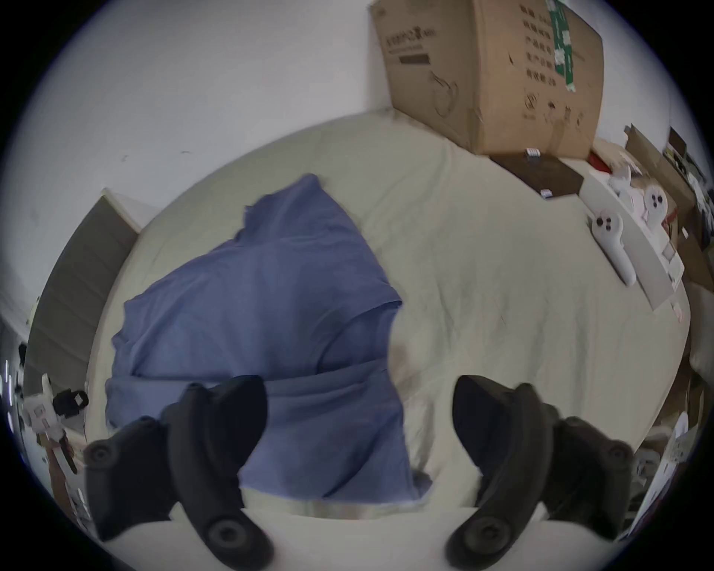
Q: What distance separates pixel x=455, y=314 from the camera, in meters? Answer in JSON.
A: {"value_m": 0.192}
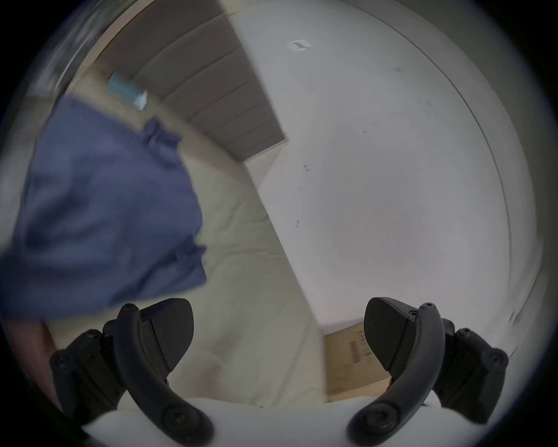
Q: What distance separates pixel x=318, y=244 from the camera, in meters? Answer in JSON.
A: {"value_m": 1.112}
